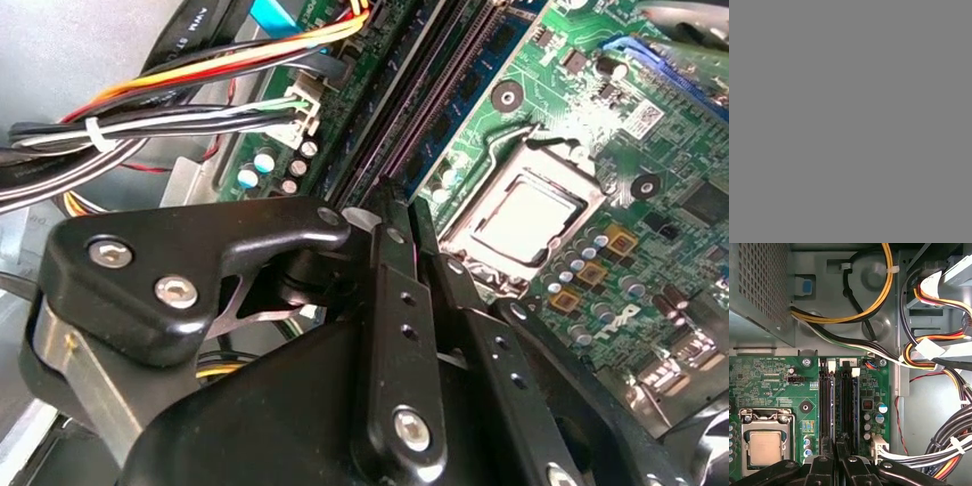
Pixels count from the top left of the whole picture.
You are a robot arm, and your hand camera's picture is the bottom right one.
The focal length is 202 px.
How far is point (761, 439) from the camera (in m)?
0.188
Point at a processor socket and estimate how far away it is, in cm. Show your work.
Pixel: (765, 445)
Endpoints: (749, 448), (780, 448)
Size in pixels = 780 − 749 = 31 px
True size ≈ 3.0 cm
Distance = focal length × true size / size in pixels = 202 × 3.0 / 31 = 19.5 cm
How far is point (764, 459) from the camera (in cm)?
18.8
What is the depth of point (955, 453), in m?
0.136
